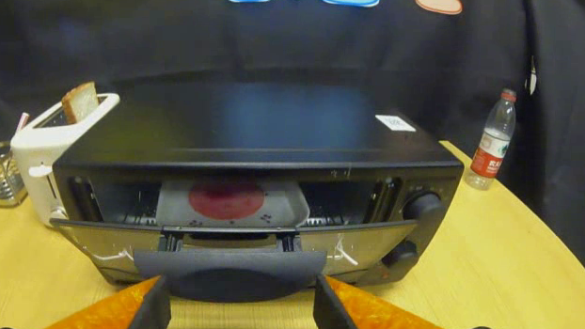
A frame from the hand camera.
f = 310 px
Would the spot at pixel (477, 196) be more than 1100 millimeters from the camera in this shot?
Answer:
no
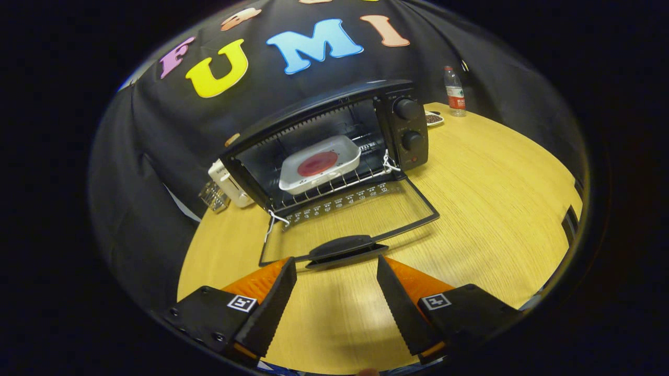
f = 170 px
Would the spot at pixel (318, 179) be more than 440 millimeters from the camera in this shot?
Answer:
no
